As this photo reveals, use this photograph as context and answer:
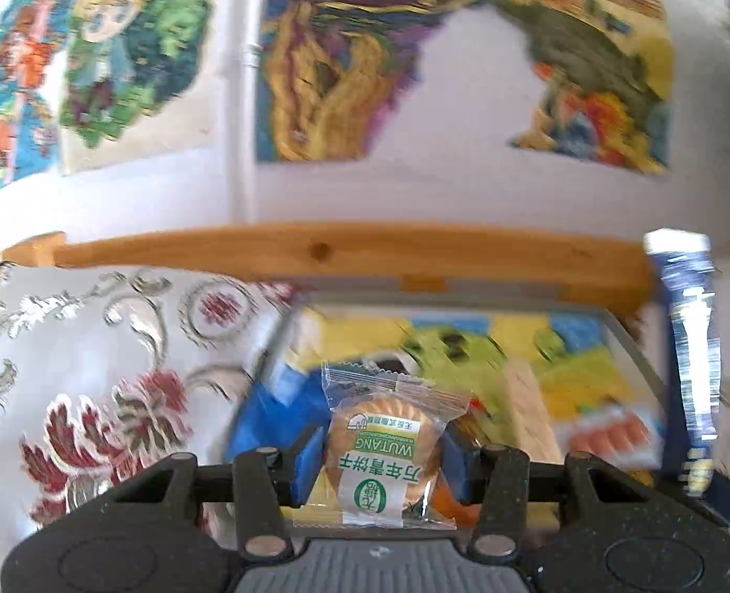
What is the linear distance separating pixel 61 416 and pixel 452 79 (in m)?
0.496

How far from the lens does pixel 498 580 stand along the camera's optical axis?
1.79 inches

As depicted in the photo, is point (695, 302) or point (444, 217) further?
point (444, 217)

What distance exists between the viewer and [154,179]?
439 millimetres

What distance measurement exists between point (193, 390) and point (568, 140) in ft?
1.571

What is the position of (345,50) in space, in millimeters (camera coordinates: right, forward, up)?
(-24, 379, 281)

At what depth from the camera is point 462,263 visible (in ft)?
1.304

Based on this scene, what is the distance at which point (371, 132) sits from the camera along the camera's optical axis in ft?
1.365

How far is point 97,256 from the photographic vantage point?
407mm

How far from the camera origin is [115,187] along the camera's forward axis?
44.1 cm

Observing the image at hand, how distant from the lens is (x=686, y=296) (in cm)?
13.1

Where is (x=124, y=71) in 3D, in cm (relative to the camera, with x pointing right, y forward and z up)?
(-31.8, 38.0, 30.8)

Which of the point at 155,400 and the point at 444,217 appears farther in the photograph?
the point at 444,217

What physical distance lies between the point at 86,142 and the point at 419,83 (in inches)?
17.74

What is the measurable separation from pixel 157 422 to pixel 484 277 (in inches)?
13.35

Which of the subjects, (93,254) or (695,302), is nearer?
(695,302)

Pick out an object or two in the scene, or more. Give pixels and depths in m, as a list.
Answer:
- wrapped biscuit (384,448): 0.131 m
- wooden rail (320,249): 0.399 m
- navy sachet (690,351): 0.129 m
- grey tray (632,353): 0.332 m

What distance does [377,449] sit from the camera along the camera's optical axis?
13.1 cm
